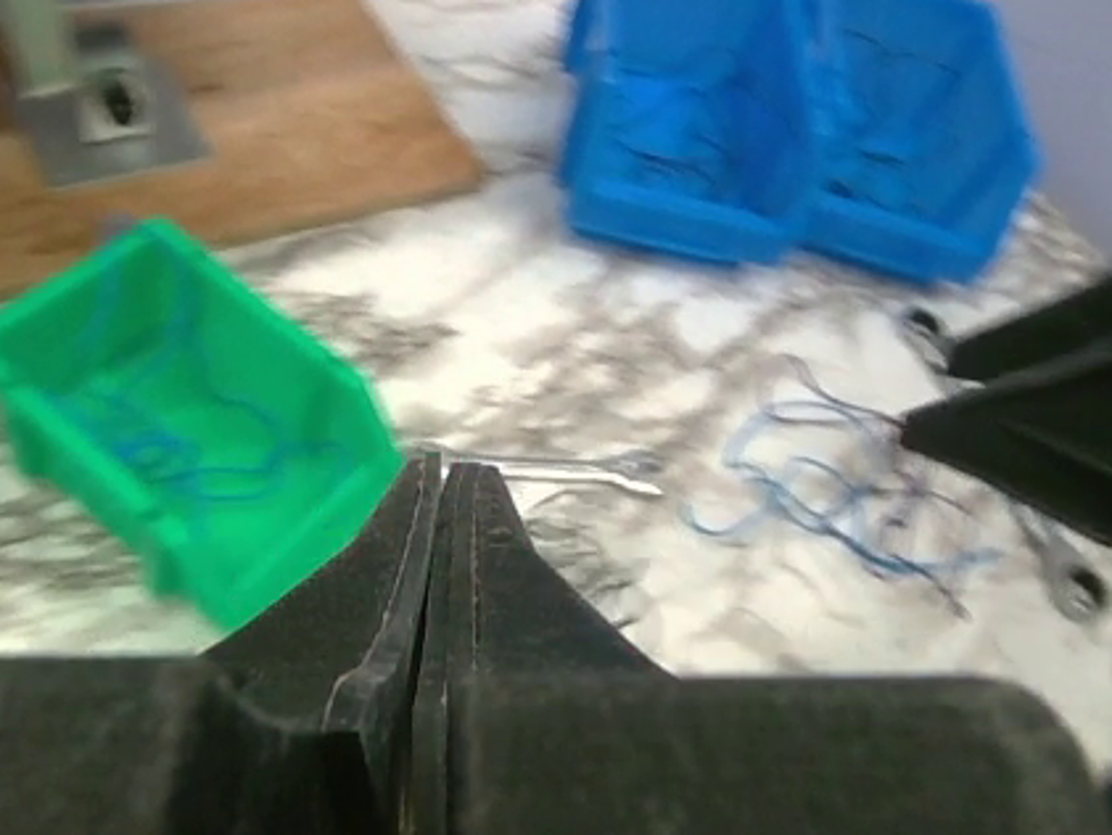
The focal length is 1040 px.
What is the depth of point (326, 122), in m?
0.69
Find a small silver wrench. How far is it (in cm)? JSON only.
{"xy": [629, 471], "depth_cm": 58.8}
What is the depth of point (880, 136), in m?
0.85
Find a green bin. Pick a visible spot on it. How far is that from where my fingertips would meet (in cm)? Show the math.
Where the fingertips would meet: pixel (454, 489), depth ≈ 14.9 cm
Green bin: pixel (159, 392), depth ≈ 54.1 cm
Ahead = object depth - fingertip depth = 54.1 - 14.9 = 39.2 cm
Right of the fingertips ≈ -17.1 cm
Down from the fingertips ≈ -0.1 cm
Straight-line distance = √(ahead² + right² + down²) = √(39.2² + (-17.1)² + (-0.1)²) = 42.8 cm
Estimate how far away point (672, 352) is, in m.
0.65
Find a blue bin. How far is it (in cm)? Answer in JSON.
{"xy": [688, 154], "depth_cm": 77.2}
